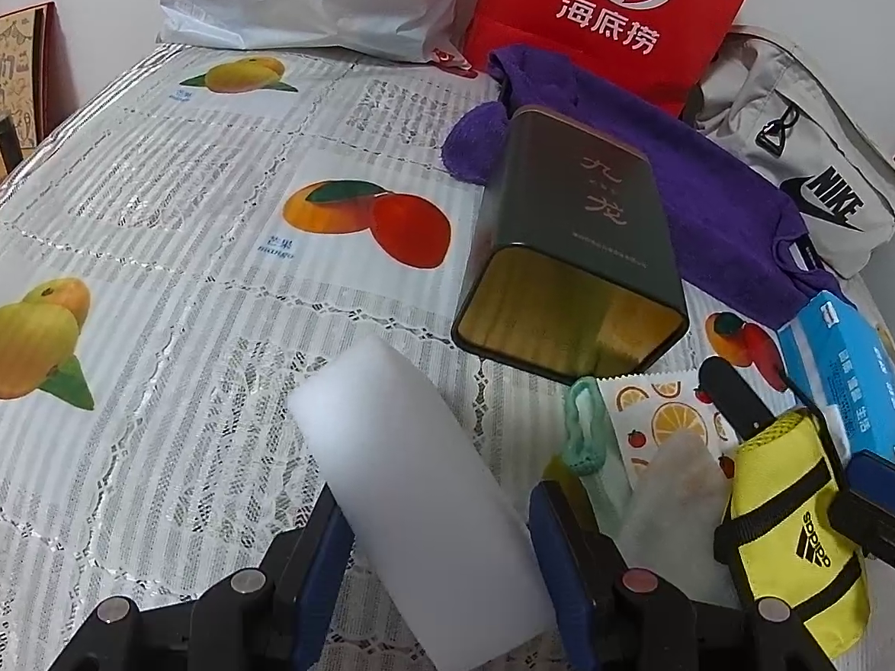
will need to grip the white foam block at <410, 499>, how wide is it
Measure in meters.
0.034 meters

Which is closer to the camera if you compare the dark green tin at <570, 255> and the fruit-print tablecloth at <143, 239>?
The dark green tin

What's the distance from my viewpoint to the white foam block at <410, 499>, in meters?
0.098 meters

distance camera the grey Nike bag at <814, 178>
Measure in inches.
13.5 inches

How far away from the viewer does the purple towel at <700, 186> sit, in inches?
14.2 inches

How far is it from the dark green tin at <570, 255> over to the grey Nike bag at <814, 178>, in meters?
0.438 meters

